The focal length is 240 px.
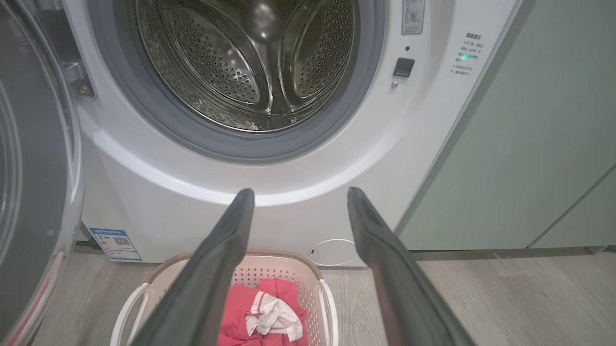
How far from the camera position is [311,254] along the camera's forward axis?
0.546 meters

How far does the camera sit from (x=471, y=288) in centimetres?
63.1

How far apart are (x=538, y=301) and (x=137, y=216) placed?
1.010 m

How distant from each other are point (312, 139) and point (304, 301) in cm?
32.4

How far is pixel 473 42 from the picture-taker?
27.4cm

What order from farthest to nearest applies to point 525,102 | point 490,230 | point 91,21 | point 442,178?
point 490,230 > point 442,178 > point 525,102 > point 91,21

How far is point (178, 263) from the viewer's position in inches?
16.70

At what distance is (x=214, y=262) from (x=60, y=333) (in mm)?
643

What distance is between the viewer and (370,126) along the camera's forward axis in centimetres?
35.8

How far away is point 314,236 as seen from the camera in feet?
1.639

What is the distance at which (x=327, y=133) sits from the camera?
364 mm

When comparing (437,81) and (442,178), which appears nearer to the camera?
(437,81)

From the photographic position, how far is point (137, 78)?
0.985 feet

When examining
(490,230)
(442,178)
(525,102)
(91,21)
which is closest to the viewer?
(91,21)

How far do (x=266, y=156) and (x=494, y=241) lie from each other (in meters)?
0.628

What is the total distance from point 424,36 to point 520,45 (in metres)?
0.136

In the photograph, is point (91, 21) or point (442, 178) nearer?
point (91, 21)

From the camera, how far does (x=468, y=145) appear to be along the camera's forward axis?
39.2 cm

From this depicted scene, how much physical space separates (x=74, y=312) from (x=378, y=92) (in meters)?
0.718

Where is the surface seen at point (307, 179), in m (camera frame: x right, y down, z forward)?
(-0.001, -0.005, 0.417)

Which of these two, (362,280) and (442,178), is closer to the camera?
(442,178)

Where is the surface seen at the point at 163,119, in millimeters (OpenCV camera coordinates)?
(-206, -90, 334)

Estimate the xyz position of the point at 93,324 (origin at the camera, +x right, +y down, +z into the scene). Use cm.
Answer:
(-43.2, 28.8, 45.1)
